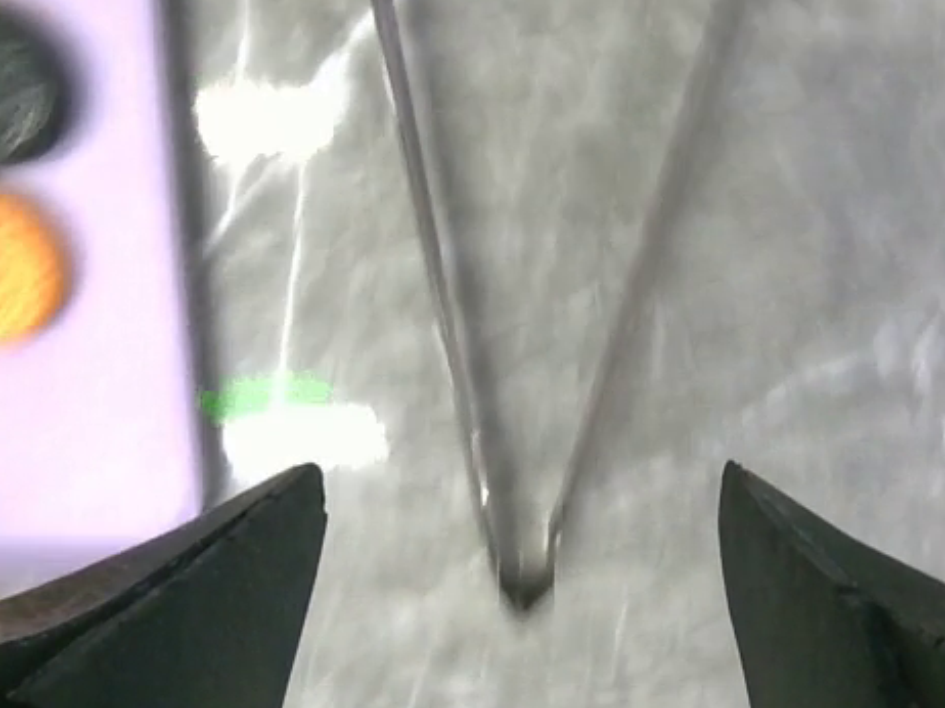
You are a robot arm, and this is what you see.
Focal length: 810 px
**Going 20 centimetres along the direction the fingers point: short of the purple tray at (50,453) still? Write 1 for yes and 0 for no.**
0

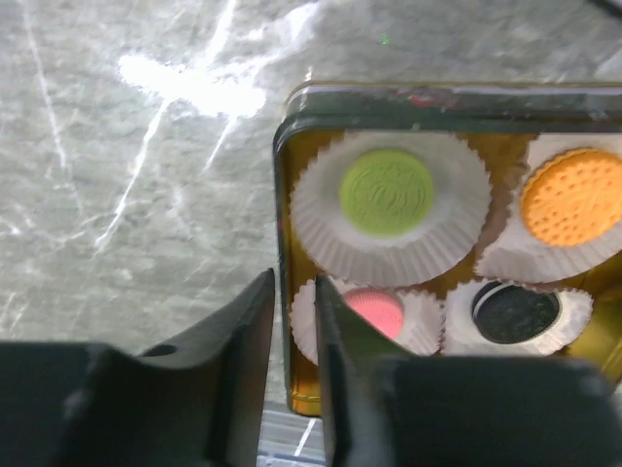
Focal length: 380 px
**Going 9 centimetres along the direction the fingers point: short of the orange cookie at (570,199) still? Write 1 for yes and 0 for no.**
0

